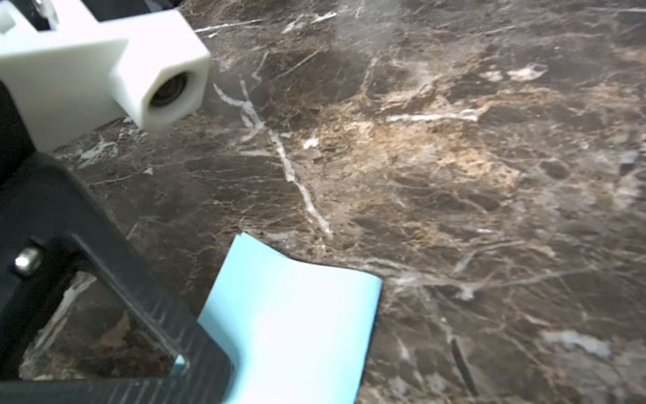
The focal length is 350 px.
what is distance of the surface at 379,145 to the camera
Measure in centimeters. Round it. It's roughly 18 centimeters from the lens.
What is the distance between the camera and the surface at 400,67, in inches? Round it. It's 9 inches away.
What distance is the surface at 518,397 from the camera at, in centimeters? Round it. The camera is 10 centimeters from the surface at 518,397.
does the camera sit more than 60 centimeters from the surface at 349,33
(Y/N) N
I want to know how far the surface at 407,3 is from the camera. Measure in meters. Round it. Roughly 0.27 meters from the viewpoint.
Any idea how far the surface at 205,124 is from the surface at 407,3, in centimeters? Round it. I get 17 centimeters.
